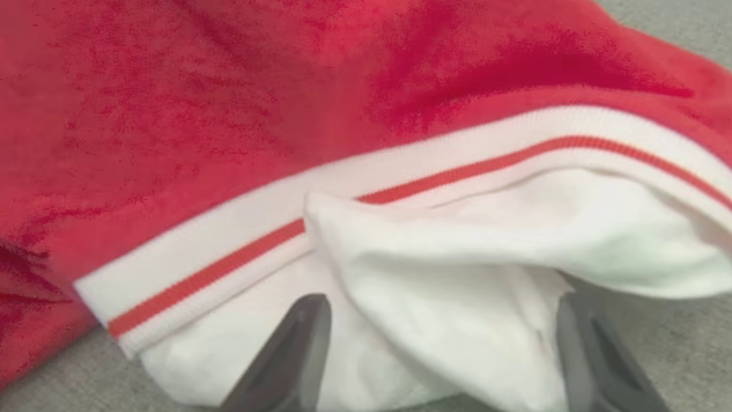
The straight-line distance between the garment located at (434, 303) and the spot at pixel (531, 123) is 4 cm.
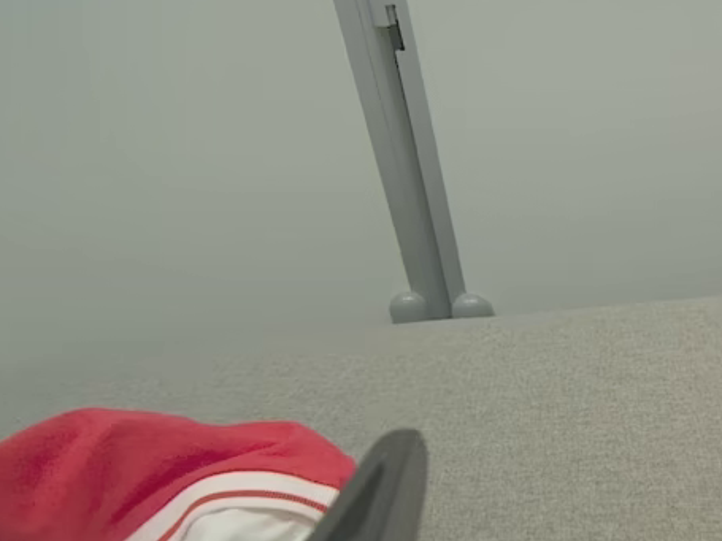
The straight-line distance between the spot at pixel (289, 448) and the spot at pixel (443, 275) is 53 cm.
